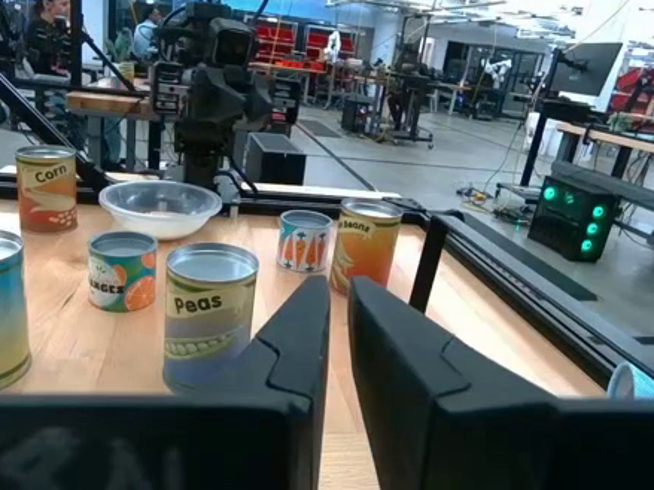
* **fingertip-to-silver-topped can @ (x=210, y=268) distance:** 0.24 m.
